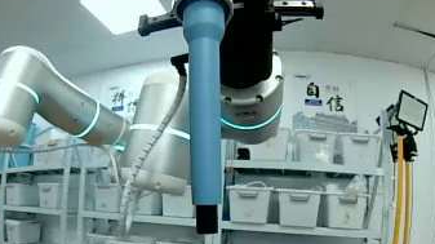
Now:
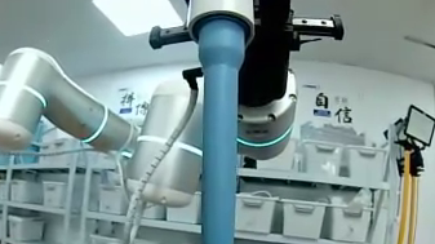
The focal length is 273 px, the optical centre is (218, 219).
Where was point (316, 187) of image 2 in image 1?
[311, 176]
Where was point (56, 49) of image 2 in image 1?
[46, 50]
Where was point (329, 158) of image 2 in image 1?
[322, 146]
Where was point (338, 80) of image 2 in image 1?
[329, 69]
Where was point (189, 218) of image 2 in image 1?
[185, 212]
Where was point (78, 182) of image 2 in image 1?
[73, 182]
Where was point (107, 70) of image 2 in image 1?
[97, 69]
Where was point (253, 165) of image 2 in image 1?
[247, 157]
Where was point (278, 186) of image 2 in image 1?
[272, 176]
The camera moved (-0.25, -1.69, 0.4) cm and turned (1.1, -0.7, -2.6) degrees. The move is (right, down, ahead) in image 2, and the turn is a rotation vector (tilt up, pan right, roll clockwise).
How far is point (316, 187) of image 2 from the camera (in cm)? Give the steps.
Match in image 1: (311, 176)
Lens distortion: too large to triangulate
Depth by eye ≈ 206.7 cm
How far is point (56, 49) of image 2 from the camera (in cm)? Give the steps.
Match in image 1: (46, 50)
Lens distortion: too large to triangulate
Depth by eye ≈ 216.5 cm
